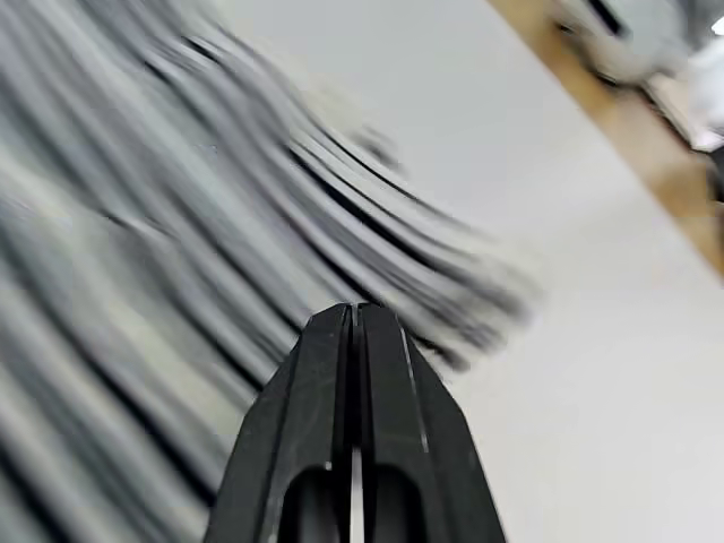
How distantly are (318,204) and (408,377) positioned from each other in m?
0.097

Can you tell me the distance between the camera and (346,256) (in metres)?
0.138

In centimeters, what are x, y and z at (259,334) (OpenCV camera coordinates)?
(-3.0, 1.3, 10.5)

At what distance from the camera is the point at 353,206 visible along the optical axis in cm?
14.6

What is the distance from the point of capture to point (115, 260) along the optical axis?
103mm

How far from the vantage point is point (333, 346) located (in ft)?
0.241

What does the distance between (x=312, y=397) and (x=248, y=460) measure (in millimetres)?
14

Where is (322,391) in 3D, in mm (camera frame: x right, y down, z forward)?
(-7, 19, 63)

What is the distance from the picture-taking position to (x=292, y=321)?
4.23 inches

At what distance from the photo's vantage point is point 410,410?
0.060 m

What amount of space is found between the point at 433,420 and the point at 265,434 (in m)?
0.029

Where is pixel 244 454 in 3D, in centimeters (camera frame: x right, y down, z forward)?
(-1.9, 2.7, 5.6)

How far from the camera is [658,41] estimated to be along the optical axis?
15.04 inches

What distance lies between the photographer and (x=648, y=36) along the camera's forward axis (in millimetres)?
385

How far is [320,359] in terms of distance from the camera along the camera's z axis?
0.228 feet
